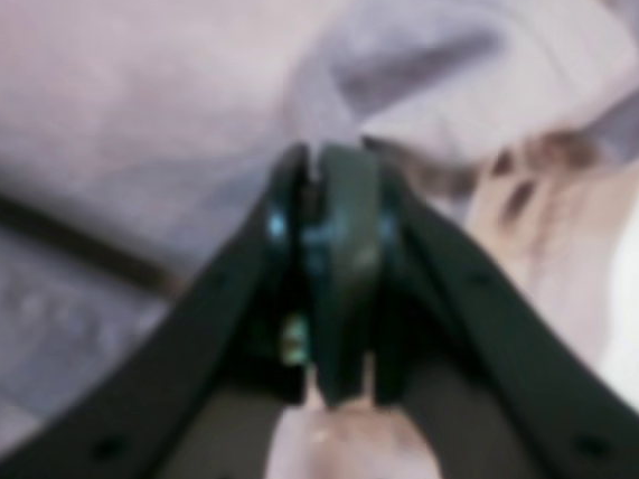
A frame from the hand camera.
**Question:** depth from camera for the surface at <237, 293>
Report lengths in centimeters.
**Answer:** Approximately 8.3 centimeters

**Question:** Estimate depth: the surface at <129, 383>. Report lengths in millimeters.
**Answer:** Approximately 68 millimeters

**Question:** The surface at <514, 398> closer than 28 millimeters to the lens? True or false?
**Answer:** False

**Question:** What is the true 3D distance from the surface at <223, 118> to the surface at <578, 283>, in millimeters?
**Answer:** Approximately 100 millimeters

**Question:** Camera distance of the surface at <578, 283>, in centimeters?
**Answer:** Approximately 15.9 centimeters

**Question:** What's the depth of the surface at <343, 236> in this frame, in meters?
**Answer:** Approximately 0.089 meters

